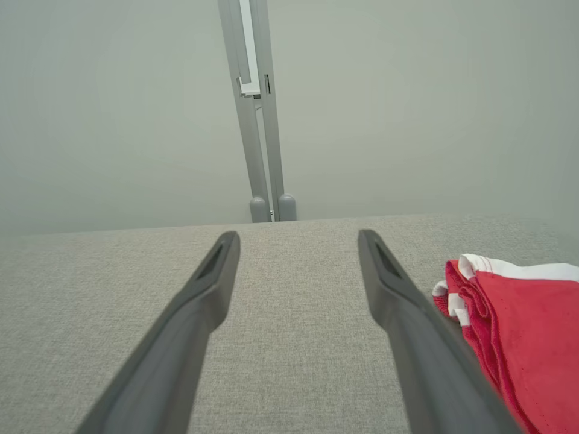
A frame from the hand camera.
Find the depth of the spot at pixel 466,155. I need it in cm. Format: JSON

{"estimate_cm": 64.7}

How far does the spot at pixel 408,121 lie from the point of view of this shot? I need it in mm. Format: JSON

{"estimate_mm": 611}

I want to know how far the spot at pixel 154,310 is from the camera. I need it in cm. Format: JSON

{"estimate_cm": 27.2}

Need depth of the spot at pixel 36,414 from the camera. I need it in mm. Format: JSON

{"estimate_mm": 199}

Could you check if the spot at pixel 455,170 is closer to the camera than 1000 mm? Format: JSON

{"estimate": true}

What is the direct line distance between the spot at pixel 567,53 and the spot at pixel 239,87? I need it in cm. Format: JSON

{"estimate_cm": 61.5}

